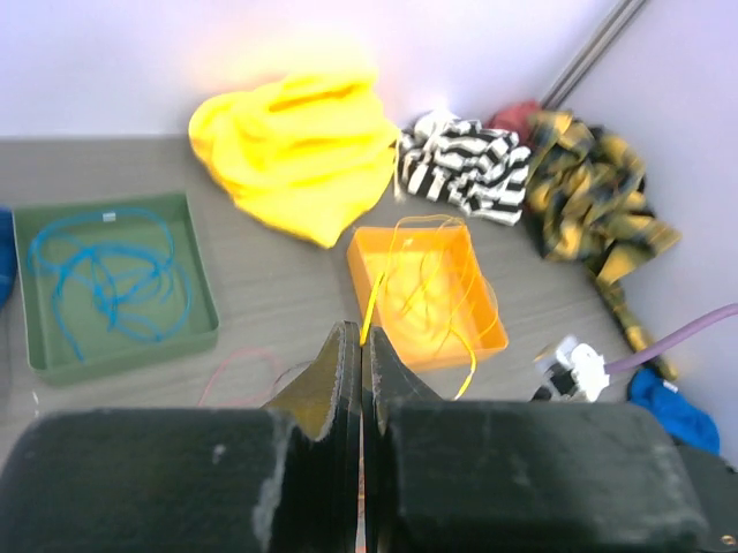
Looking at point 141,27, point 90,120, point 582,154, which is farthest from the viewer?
point 582,154

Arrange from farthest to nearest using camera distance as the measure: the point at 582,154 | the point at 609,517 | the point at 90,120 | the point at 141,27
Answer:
1. the point at 582,154
2. the point at 90,120
3. the point at 141,27
4. the point at 609,517

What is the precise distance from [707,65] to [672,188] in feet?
0.60

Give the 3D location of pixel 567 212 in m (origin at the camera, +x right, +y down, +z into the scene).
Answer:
(0.329, -0.110, 0.749)

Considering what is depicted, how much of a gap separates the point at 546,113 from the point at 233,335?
2.064 ft

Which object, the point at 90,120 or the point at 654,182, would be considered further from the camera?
the point at 654,182

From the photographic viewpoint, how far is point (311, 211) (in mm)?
642

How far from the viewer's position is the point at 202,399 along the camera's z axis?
1.705ft

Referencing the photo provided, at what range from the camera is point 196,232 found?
622 millimetres

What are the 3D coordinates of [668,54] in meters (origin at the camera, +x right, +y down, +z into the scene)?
(0.475, -0.358, 0.714)

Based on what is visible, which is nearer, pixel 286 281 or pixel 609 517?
pixel 609 517

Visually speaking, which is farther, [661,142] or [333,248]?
[661,142]

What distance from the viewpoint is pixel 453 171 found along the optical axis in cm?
76.0

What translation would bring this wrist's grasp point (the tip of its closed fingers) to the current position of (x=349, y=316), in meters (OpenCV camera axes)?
(-0.025, 0.034, 0.486)

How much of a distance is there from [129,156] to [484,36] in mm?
574

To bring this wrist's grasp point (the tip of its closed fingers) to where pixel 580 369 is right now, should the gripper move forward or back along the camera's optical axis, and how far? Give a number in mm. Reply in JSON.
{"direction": "forward", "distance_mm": 180}

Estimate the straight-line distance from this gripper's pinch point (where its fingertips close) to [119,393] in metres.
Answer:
0.45

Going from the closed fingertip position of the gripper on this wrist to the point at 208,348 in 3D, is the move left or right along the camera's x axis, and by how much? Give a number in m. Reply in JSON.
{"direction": "left", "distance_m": 0.191}

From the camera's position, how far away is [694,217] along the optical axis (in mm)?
714

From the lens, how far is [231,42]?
58.7 cm

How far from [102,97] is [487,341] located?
0.63 m

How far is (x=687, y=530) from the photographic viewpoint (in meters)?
0.03

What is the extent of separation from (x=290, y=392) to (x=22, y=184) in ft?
2.19

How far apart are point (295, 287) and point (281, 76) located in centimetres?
31.1

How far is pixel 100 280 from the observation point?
21.48 inches

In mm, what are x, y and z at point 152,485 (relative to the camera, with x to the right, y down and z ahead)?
(-15, 14, 30)

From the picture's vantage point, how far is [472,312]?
691 millimetres
